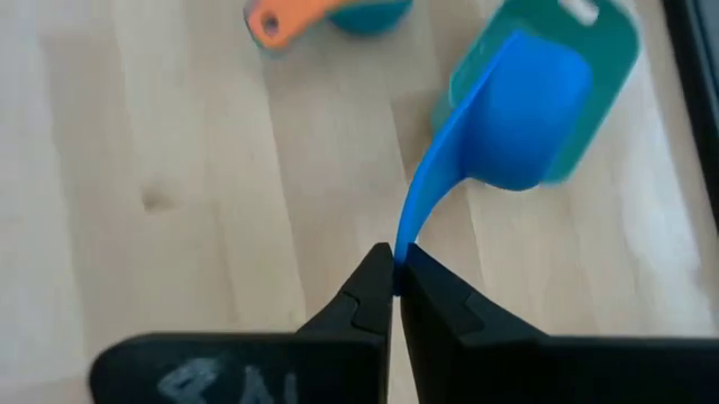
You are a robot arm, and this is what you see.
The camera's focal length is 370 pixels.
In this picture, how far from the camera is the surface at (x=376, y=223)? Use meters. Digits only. 0.28
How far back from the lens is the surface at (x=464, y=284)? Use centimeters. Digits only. 8
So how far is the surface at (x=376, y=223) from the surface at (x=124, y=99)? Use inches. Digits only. 8
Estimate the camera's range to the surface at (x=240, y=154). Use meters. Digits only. 0.26
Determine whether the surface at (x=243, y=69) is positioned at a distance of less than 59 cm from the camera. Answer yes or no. yes
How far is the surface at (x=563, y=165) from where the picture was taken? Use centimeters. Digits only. 24
